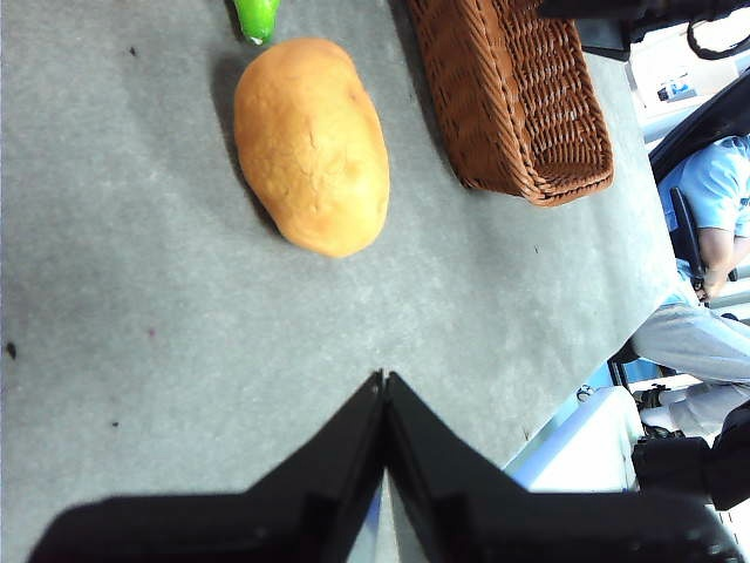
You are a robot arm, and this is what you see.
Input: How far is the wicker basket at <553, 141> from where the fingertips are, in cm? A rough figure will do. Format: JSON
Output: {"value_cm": 40}
